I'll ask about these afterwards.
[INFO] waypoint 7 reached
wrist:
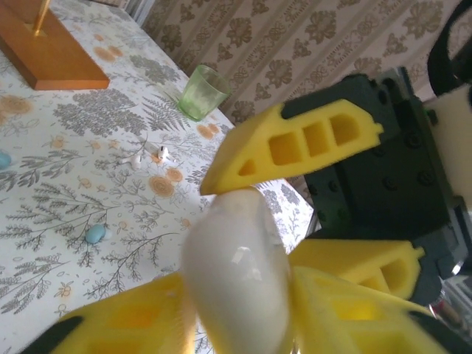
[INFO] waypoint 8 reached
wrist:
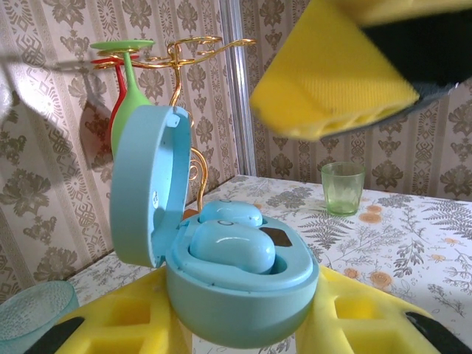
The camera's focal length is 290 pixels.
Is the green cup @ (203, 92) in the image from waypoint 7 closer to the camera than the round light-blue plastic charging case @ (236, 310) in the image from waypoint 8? No
